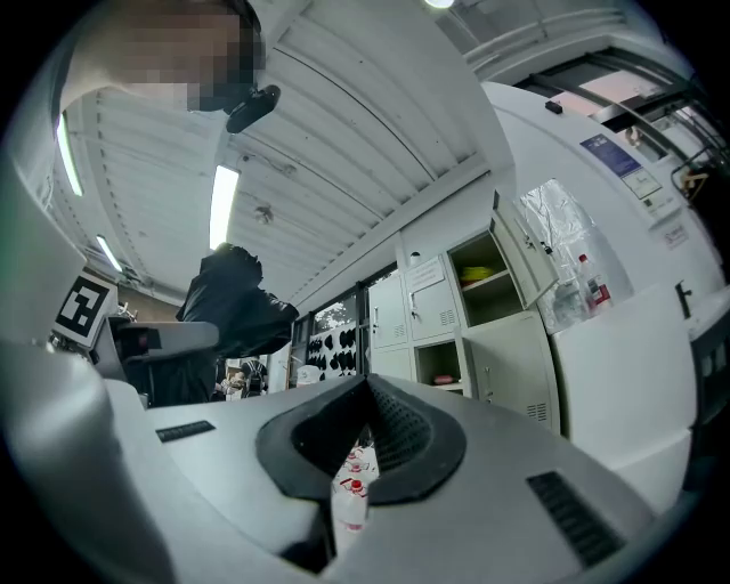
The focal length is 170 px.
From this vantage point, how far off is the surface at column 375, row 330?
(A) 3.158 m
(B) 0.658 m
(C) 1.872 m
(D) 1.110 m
(D) 1.110 m
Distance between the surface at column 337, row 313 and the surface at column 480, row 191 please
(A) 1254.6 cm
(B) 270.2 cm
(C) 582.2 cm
(B) 270.2 cm
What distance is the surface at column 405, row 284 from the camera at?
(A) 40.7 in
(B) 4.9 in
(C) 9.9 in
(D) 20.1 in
(A) 40.7 in
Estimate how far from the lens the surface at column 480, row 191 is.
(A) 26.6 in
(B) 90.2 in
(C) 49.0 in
(C) 49.0 in
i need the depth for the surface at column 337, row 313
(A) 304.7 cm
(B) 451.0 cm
(A) 304.7 cm
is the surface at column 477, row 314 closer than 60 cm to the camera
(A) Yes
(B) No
(B) No
